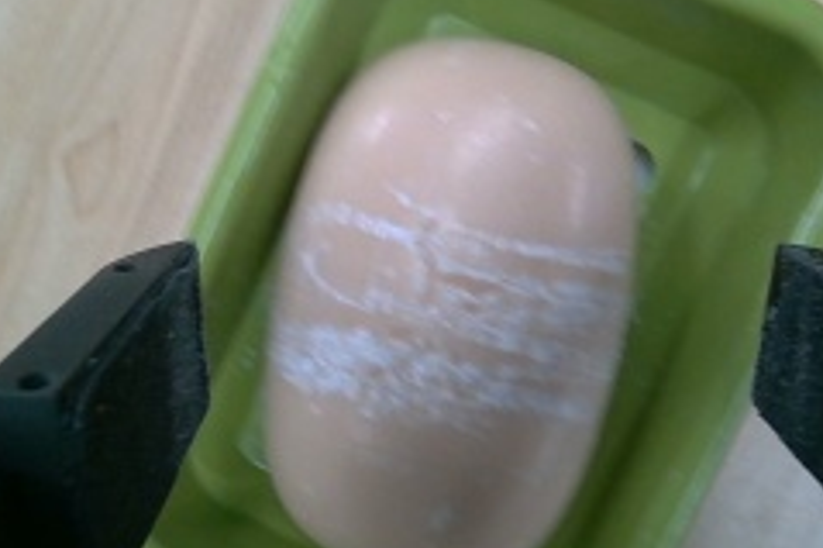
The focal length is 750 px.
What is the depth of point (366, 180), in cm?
11.5
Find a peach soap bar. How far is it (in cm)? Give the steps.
Location: (452, 318)
Edges: (275, 276), (623, 346)
Apparent span = √((623 - 275)² + (346 - 276)²) = 355 px
Real span ≈ 5.7 cm
Depth = focal length × real span / apparent span = 750 × 5.7 / 355 = 12.0 cm
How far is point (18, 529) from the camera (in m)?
0.066
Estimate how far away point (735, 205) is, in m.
0.135
